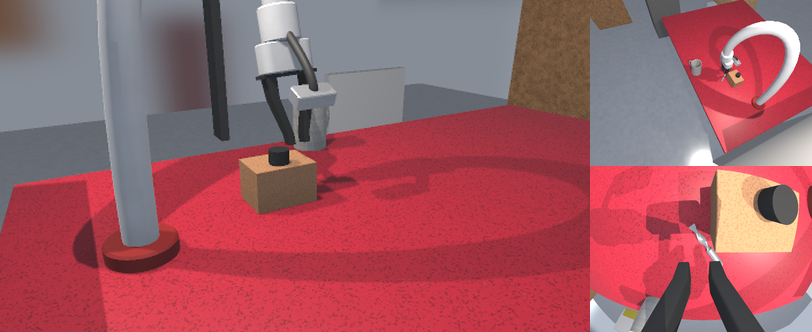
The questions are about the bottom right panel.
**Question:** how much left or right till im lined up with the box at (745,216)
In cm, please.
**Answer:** Right by 3.9 centimeters.

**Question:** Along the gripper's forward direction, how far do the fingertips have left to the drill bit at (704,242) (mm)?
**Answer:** 61 millimeters.

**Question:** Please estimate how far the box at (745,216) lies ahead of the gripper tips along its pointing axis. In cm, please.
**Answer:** 1.3 centimeters.

